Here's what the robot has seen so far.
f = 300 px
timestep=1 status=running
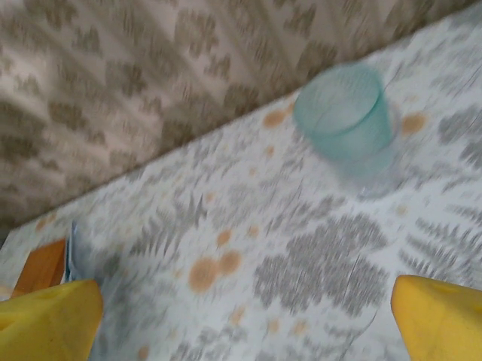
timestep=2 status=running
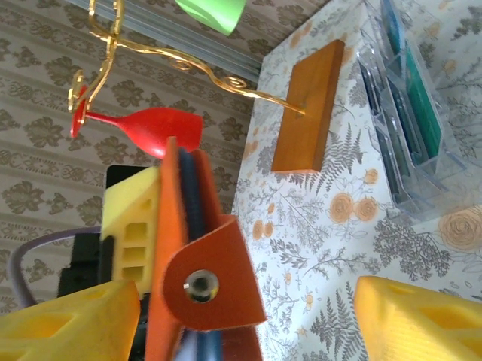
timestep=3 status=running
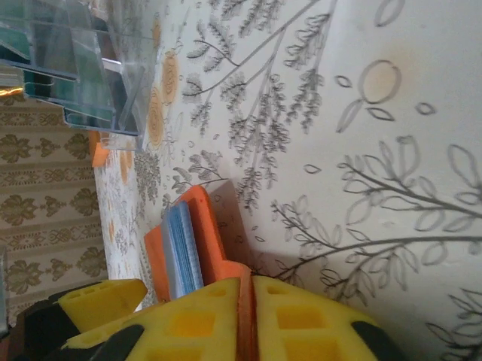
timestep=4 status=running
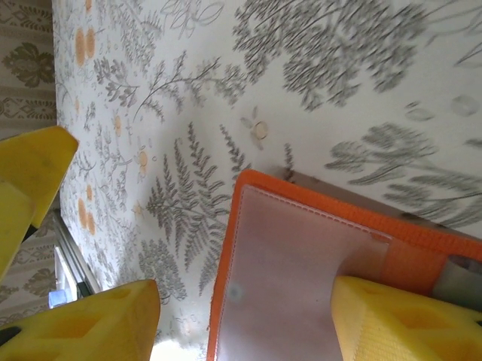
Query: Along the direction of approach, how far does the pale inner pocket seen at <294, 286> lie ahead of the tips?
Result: Approx. 1.2 cm.
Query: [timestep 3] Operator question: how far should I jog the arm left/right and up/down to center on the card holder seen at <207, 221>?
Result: It needs 1.5 cm left and 0.9 cm up.
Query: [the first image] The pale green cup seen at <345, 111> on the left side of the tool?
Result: Nope
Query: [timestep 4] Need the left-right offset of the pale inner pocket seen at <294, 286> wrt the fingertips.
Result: Maybe 1.8 cm right.
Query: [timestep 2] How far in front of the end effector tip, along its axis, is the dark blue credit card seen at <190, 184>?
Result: 3.5 cm in the pointing direction.
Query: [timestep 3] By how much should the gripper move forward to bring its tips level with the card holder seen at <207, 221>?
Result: About 2.7 cm.
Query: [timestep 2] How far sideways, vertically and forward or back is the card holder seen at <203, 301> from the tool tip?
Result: 1.4 cm left, 0.2 cm down and 0.2 cm back, gripper frame.
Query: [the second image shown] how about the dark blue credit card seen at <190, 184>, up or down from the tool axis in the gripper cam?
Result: Move the hand up.
